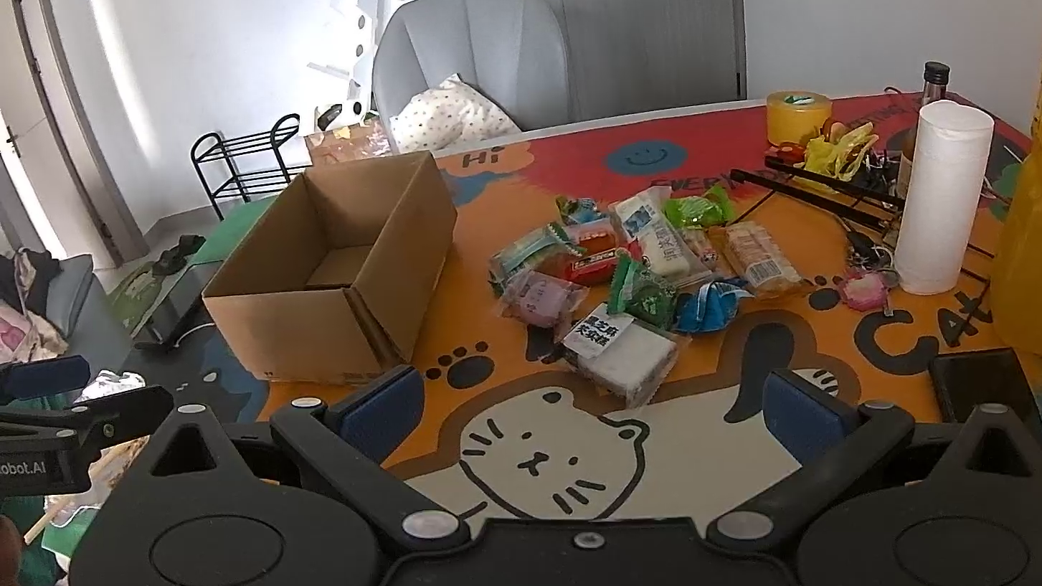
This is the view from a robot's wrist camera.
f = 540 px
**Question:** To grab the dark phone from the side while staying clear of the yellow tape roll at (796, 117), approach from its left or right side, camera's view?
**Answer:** right

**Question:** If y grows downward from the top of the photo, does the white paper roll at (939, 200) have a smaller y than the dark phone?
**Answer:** yes

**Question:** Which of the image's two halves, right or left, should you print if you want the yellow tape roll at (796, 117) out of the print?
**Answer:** left

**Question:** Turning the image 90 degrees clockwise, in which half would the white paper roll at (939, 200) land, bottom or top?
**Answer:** bottom

